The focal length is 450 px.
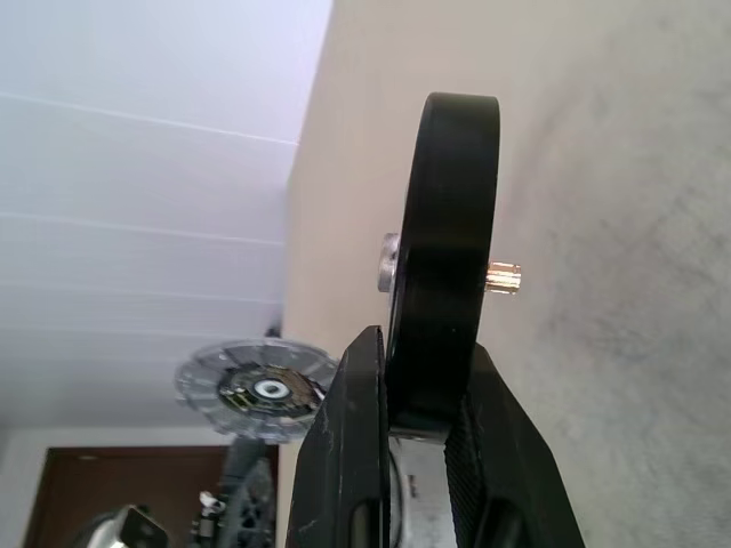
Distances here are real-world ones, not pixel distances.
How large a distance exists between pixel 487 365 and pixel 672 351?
0.061 metres

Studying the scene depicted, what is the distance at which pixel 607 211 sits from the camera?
0.134 m

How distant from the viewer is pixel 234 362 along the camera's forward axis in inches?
8.03

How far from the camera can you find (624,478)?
0.116 meters

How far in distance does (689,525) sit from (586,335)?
0.171ft

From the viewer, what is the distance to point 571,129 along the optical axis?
0.151 metres

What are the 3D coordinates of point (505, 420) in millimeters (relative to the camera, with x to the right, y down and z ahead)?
(22, 23, 69)

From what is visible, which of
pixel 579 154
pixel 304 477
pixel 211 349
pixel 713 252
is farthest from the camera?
pixel 211 349

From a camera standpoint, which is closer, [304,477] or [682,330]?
[304,477]

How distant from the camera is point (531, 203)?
0.165 metres

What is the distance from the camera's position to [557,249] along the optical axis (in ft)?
0.495

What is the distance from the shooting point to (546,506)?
2.35 inches

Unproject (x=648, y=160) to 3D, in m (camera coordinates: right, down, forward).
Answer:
(0.078, -0.031, 0.122)

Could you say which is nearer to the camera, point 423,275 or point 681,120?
point 423,275

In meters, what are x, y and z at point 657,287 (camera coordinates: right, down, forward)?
(0.076, 0.003, 0.115)

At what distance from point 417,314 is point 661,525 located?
0.088m

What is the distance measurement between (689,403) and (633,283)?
33 millimetres

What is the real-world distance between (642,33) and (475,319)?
0.365 feet

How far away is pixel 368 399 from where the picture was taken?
0.072 meters

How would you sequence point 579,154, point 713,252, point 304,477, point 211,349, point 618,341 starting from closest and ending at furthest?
1. point 304,477
2. point 713,252
3. point 618,341
4. point 579,154
5. point 211,349

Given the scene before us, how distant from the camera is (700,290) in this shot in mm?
104

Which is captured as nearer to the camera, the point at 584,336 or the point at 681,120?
the point at 681,120

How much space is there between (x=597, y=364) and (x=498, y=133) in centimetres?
8.3
